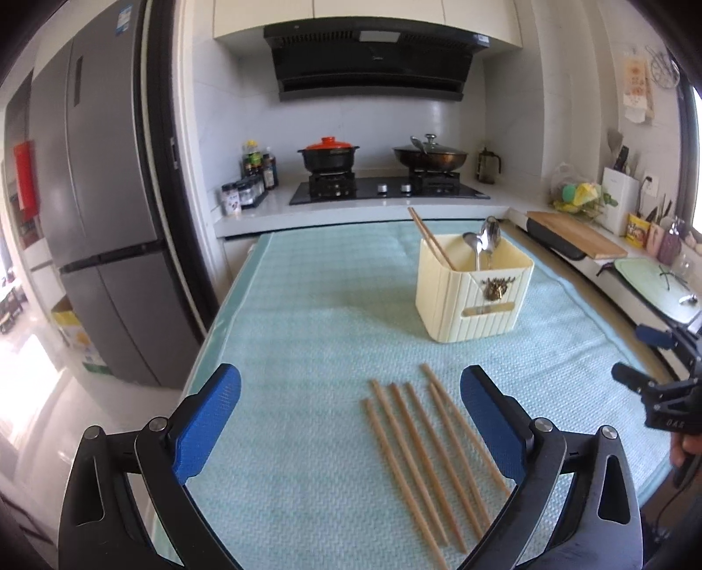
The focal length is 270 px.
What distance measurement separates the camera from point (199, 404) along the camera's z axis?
0.253 ft

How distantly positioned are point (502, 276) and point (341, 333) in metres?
0.254

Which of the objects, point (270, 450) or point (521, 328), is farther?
point (521, 328)

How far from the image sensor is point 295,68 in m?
0.833

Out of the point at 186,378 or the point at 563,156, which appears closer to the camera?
the point at 563,156

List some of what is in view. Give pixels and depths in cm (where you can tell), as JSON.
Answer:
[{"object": "knife block", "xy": [618, 197]}, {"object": "wooden cutting board", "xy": [574, 238], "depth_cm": 53.5}, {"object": "cream utensil holder", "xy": [474, 303], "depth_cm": 34.3}, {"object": "hob", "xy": [386, 190], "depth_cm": 90.3}, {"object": "grey fridge", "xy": [101, 197]}, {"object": "wok", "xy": [430, 158], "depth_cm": 88.4}]

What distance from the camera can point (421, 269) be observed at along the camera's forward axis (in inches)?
16.50

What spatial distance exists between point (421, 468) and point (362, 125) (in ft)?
4.390

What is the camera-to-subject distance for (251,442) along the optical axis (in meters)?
0.263

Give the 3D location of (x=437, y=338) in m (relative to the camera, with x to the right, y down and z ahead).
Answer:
(0.132, 0.071, 0.384)

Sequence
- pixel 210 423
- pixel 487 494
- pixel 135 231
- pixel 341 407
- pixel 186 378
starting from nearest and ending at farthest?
pixel 210 423 < pixel 487 494 < pixel 341 407 < pixel 135 231 < pixel 186 378

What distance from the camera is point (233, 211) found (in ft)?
2.704

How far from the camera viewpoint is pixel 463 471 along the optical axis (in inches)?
8.59

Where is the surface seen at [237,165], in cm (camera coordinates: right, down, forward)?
(-47.8, -53.7, 100.5)

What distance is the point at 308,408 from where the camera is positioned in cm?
30.6

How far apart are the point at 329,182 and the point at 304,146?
1.206 feet

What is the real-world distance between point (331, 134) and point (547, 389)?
129.3cm

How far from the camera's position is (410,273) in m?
0.569
